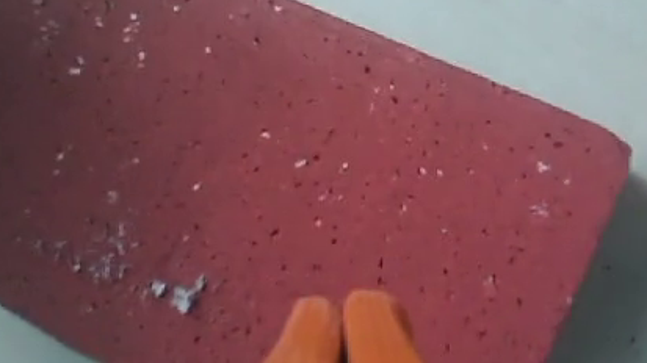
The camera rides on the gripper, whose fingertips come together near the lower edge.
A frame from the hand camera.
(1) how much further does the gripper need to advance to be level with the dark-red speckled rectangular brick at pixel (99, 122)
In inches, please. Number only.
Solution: 4.7
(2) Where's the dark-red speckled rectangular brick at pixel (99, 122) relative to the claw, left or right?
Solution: left
